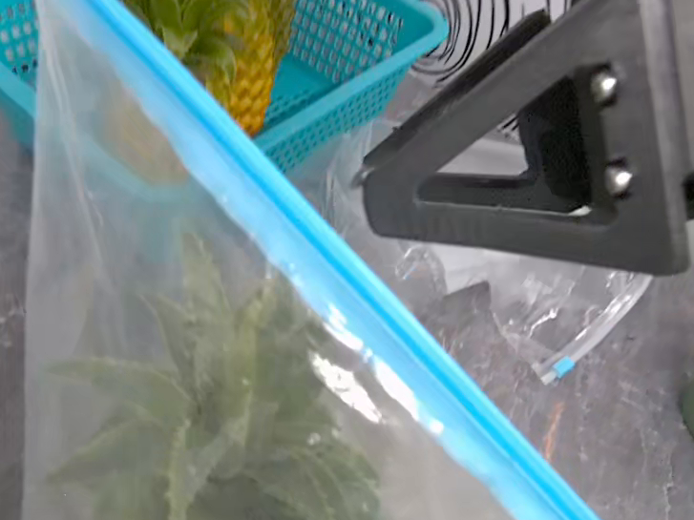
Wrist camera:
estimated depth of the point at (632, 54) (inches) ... 6.2
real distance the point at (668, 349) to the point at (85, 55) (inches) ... 21.3
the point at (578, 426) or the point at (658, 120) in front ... point at (658, 120)
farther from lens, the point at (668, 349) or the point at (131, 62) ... point at (668, 349)
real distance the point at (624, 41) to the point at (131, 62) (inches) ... 4.3
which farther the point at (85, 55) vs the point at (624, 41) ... point at (624, 41)
